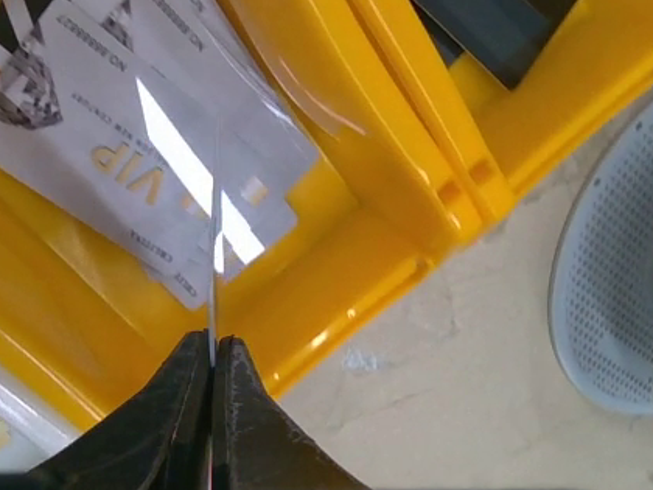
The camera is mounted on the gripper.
**Question:** Which sits further from the lens, point (188, 123) or point (600, 137)?
**Answer:** Point (600, 137).

**Question:** Estimate depth: point (48, 262). Report lengths in inches.
**Answer:** About 8.5 in.

**Question:** How far off is point (604, 193) from whoever took this picture in inches?
**Answer:** About 12.5 in.

**Question:** Point (61, 366) or point (140, 117), farther from camera?
**Answer:** Point (140, 117).

